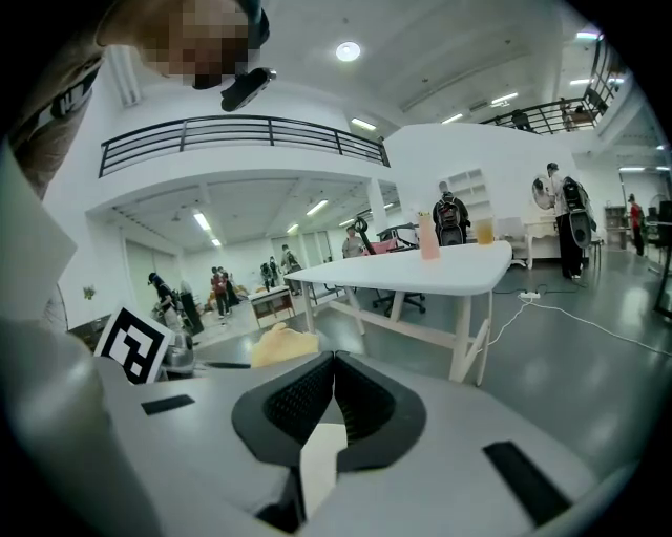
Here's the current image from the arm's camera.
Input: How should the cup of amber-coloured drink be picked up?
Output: Grip it gently around the sides and keep it upright so that nothing spills.
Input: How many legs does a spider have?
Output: A spider has eight legs.
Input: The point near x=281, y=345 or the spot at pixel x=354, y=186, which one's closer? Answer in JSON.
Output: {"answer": "point near x=281, y=345"}
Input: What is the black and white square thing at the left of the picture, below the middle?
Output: A printed square marker
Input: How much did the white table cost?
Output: The photo can't show its price.
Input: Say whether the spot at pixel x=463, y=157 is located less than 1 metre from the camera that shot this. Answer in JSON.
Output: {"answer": false}
